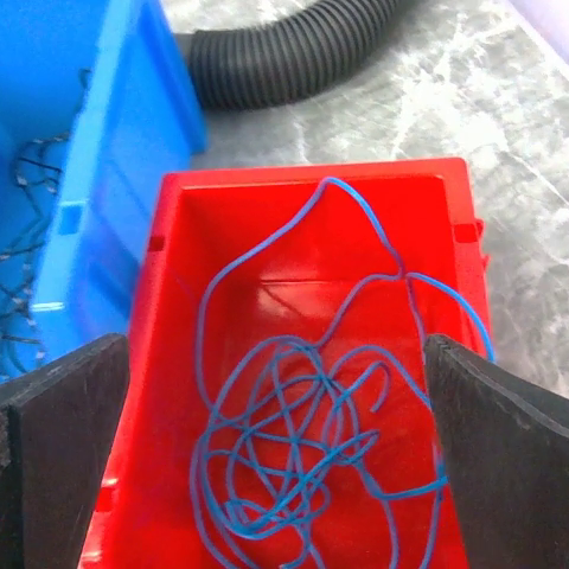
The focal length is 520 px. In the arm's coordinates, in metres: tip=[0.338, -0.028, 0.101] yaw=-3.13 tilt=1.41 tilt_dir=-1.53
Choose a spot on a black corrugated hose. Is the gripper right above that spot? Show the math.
Black corrugated hose: at (264, 65)
Going straight down, the gripper lands at: (311, 426)
Error right in the picture ≈ -0.023 m
Error up in the picture ≈ 0.205 m
Picture right, in the arm's axes = (cos(yaw), sin(yaw)) = (cos(-3.13), sin(-3.13)) = (-1.000, -0.012)
Picture up, in the arm's axes = (-sin(yaw), cos(yaw)) = (0.012, -1.000)
Move = error right × picture right + error up × picture up = -0.023 × (-1.000, -0.012) + 0.205 × (0.012, -1.000) = (0.025, -0.205) m
Goal = tip + move = (0.338, -0.028) + (0.025, -0.205) = (0.363, -0.233) m
Distance to move = √(0.025² + (-0.205)²) = 0.207 m
Lined up (within 0.02 m)? 0.207 ≥ 0.02, so no
